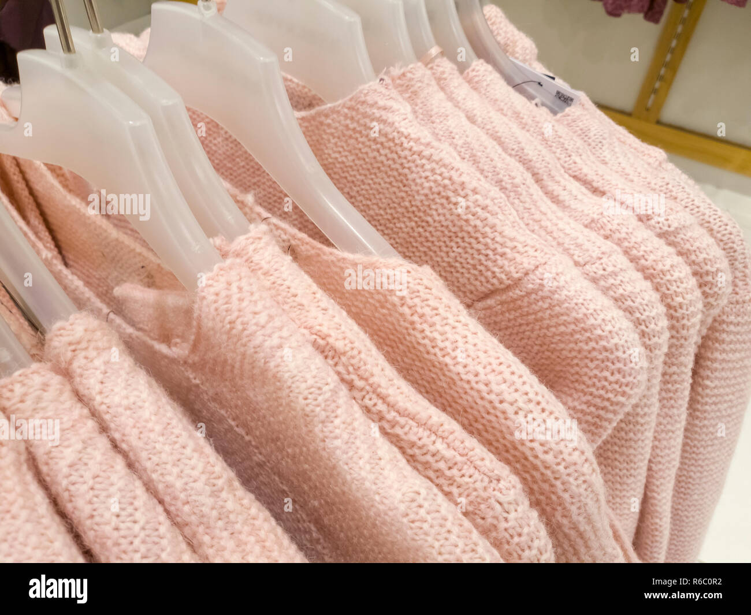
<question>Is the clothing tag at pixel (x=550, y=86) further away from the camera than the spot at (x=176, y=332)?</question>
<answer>Yes.</answer>
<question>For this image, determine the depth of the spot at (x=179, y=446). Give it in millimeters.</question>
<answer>410</answer>
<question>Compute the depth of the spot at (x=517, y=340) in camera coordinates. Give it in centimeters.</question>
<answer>53.2</answer>
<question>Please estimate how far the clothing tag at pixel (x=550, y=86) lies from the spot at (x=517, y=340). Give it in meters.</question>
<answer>0.255</answer>
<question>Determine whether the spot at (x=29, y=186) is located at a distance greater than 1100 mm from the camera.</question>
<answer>No.</answer>
